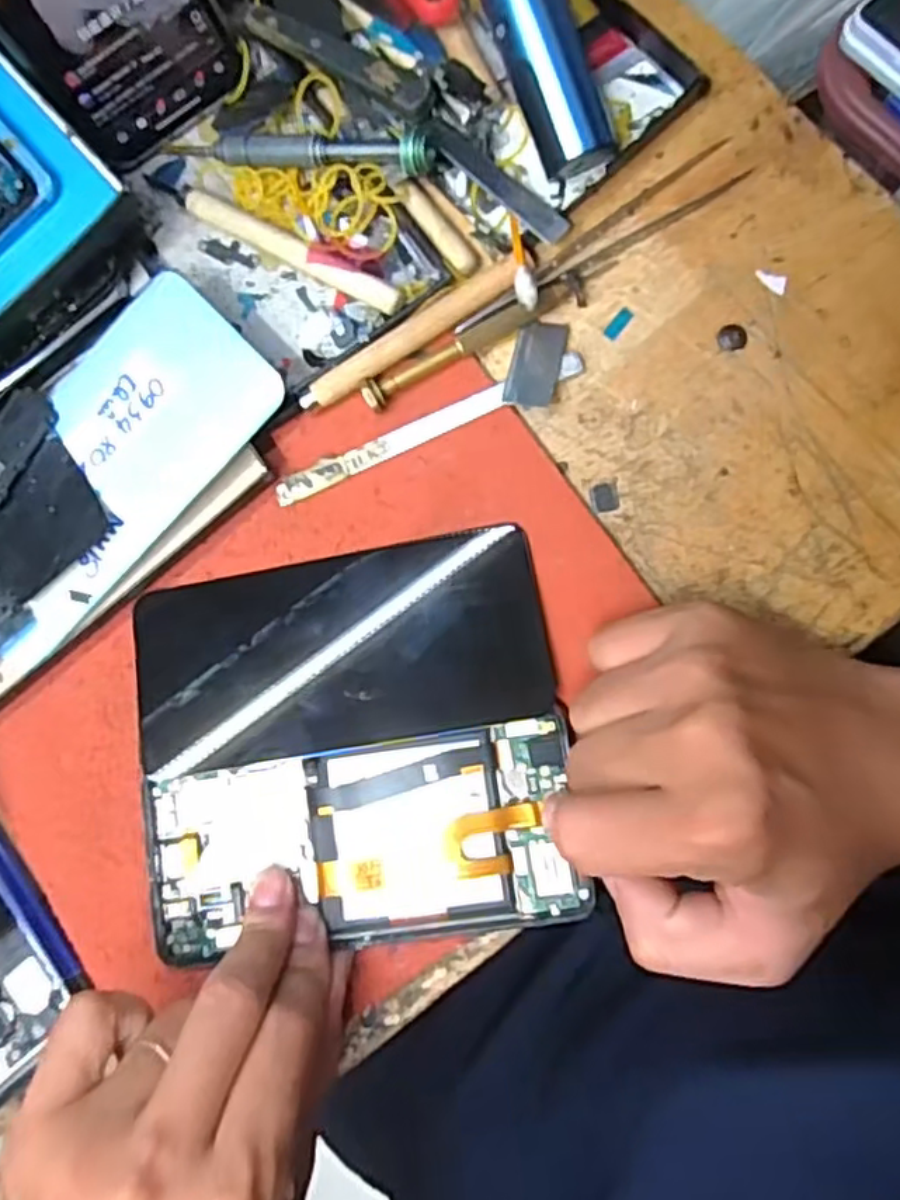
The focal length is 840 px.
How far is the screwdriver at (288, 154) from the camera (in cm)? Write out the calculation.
Edge pixels: (170, 154), (436, 155)
Physical size across the view ≈ 10.9 cm
Size in the image = √((436 - 170)² + (155 - 154)²) = 266 px
Depth = focal length × physical size / size in the image = 840 × 10.9 / 266 = 34.4 cm
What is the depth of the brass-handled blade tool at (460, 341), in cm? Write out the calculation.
Edge pixels: (362, 399), (582, 281)
Physical size across the view ≈ 9.8 cm
Size in the image = √((582 - 362)² + (399 - 281)²) = 250 px
Depth = focal length × physical size / size in the image = 840 × 9.8 / 250 = 32.9 cm
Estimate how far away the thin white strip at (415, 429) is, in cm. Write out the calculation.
Edge pixels: (277, 496), (581, 359)
Physical size across the view ≈ 13.2 cm
Size in the image = √((581 - 277)² + (496 - 359)²) = 333 px
Depth = focal length × physical size / size in the image = 840 × 13.2 / 333 = 33.3 cm
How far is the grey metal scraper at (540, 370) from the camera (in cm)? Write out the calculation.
Edge pixels: (550, 323), (524, 409)
Physical size across the view ≈ 3.5 cm
Size in the image = √((550 - 524)² + (409 - 323)²) = 90 px
Depth = focal length × physical size / size in the image = 840 × 3.5 / 90 = 32.7 cm
